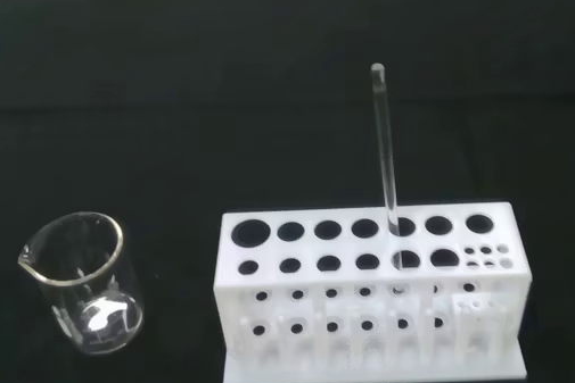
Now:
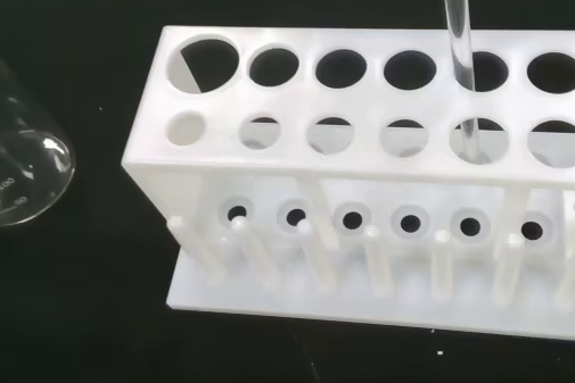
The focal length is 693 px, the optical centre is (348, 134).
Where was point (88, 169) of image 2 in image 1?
[154, 314]
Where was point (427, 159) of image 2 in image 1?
[381, 270]
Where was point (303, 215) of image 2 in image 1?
[301, 326]
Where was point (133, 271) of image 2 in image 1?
[195, 372]
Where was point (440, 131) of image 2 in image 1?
[385, 257]
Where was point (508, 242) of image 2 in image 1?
[426, 312]
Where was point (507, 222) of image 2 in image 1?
[424, 307]
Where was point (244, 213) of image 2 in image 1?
[263, 329]
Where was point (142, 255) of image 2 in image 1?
[200, 362]
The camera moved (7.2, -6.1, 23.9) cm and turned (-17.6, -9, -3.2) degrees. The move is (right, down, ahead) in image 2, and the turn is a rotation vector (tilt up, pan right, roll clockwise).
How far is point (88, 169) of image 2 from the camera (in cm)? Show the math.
Match in image 1: (154, 314)
Lens distortion: small
Without the rotation = (154, 314) rotated by (17.6, 9, 3.2) degrees = (269, 87)
Parallax in x = 269 - 88 = 181 px
Pixels from centre = 269 - 348 = -79 px
Depth = (focal length · move right - pixels from centre · move ahead) / parallax = (693 · 7.2 - (-79) · 23.9) / 181 = (4989.6 - (-1888.1)) / 181 = 6877.7 / 181 = 38.0 cm
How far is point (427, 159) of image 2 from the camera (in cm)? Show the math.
Match in image 1: (381, 270)
Lens distortion: small
Without the rotation = (381, 270) rotated by (17.6, 9, 3.2) degrees = (490, 60)
Parallax in y = 60 - 159 = -99 px
Pixels from centre = 60 - 134 = -74 px
Depth = (focal length · move down - pixels from centre · move ahead) / parallax = (693 · (-6.1) - (-74) · 23.9) / (-99) = (-4227.3 - (-1768.6)) / (-99) = -2458.7 / (-99) = 24.8 cm
